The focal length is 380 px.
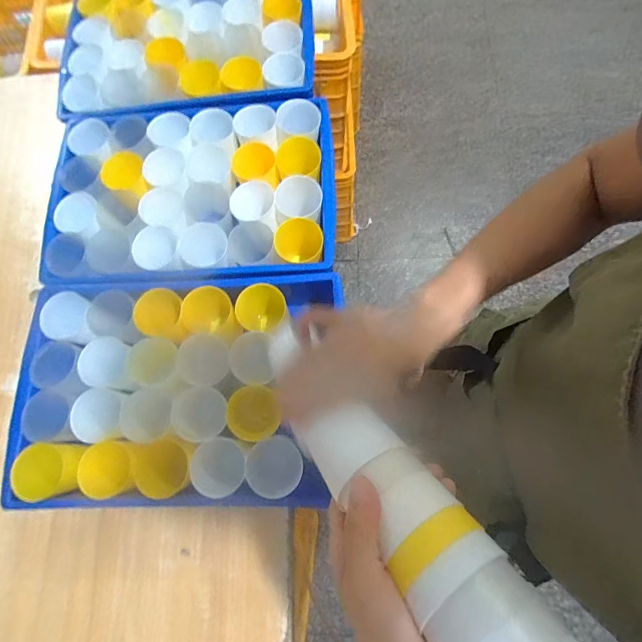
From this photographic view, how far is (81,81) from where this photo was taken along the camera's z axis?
58.9 centimetres

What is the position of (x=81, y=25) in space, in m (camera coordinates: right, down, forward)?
(-0.378, -0.468, 0.607)

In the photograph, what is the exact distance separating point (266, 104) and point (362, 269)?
2.926ft

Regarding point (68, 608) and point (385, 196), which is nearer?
point (68, 608)

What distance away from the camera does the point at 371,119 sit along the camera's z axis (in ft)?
5.018

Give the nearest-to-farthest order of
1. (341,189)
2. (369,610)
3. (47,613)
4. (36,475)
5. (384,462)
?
(369,610) < (384,462) < (36,475) < (47,613) < (341,189)

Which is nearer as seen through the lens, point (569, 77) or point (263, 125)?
point (263, 125)

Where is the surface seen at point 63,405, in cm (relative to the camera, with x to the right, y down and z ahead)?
(-31.8, 10.4, 47.3)

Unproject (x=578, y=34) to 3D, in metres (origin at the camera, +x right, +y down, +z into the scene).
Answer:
(1.042, -1.160, 1.552)

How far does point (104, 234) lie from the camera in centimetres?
52.3

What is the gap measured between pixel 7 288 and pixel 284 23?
61.5 centimetres

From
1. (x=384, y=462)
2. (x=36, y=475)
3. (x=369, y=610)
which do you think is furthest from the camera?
(x=36, y=475)

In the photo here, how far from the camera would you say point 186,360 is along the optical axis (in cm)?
46.2

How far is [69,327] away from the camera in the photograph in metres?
0.493

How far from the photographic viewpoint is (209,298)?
1.622 ft

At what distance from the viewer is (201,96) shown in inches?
22.65

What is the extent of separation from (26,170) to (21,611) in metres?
0.675

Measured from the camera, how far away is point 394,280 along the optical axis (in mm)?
1393

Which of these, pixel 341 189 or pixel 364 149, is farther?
pixel 364 149

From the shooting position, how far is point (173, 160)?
0.545 metres

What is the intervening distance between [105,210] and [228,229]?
177mm

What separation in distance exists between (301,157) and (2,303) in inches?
21.08

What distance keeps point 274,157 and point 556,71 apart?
5.323ft
